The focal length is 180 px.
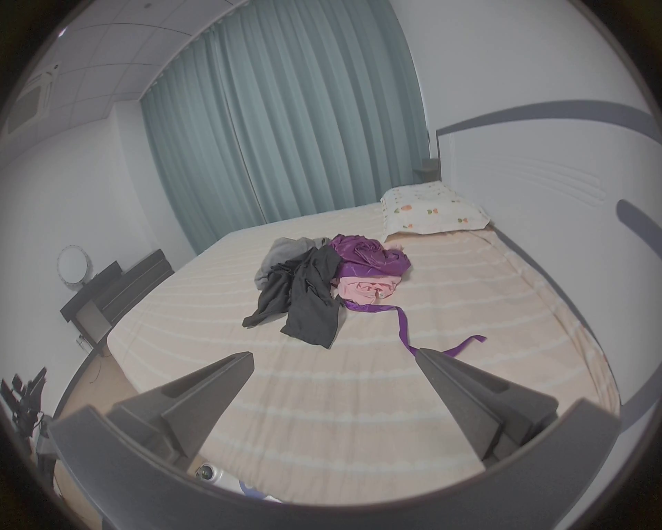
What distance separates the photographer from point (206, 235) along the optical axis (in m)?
2.234

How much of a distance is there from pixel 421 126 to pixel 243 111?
1617 millimetres

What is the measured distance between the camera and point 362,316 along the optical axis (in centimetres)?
41.3

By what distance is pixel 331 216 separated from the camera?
3.979ft

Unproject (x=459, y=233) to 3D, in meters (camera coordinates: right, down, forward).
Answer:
(0.508, -0.125, 0.604)

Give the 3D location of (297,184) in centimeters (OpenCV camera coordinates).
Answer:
(-31.5, -76.8, 159.9)

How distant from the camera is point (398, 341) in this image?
33.1 centimetres

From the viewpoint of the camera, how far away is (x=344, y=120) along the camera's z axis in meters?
1.203

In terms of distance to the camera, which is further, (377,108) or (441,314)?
(377,108)

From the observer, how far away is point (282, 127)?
1312 millimetres

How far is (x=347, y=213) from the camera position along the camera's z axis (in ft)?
3.911

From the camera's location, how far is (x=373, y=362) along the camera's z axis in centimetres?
30.9

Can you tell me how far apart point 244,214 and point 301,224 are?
1077 millimetres

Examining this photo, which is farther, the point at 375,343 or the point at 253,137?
the point at 253,137

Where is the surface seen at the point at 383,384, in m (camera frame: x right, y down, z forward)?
(0.092, 0.206, 0.266)

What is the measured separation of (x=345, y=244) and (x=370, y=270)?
0.419 ft

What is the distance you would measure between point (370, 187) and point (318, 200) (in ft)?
1.646

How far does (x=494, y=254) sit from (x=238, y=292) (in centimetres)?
91.9

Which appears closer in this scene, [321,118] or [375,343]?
[375,343]

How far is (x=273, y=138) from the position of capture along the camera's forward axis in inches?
54.29

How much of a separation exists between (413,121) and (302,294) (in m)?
1.588

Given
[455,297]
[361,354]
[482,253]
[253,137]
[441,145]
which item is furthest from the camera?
[253,137]

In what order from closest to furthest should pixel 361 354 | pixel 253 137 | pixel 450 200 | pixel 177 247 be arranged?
pixel 361 354
pixel 450 200
pixel 253 137
pixel 177 247
